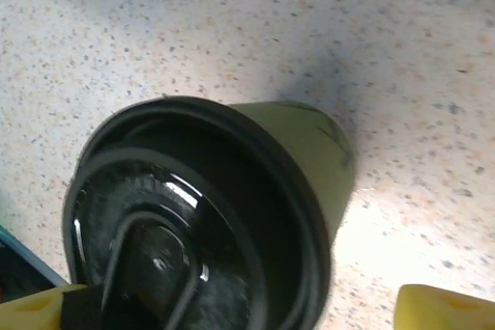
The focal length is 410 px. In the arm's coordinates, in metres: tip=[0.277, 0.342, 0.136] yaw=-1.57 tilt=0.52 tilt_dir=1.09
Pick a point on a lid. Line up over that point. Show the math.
Lid: at (196, 244)
Where the gripper would land: (257, 288)
Offset right in the picture ≈ -0.018 m
Offset up in the picture ≈ 0.007 m
Picture right, in the arm's axes = (cos(yaw), sin(yaw)) = (cos(-1.57), sin(-1.57)) = (0.001, -1.000)
Picture up, in the arm's axes = (-sin(yaw), cos(yaw)) = (1.000, 0.001)
Move = offset right × picture right + offset up × picture up = -0.018 × (0.001, -1.000) + 0.007 × (1.000, 0.001) = (0.007, 0.018) m
New position = tip + move = (0.277, 0.342) + (0.007, 0.018) = (0.284, 0.360) m
Distance to move = √(0.007² + 0.018²) = 0.019 m
Lined up already (within 0.02 m)? 0.019 < 0.02, so yes
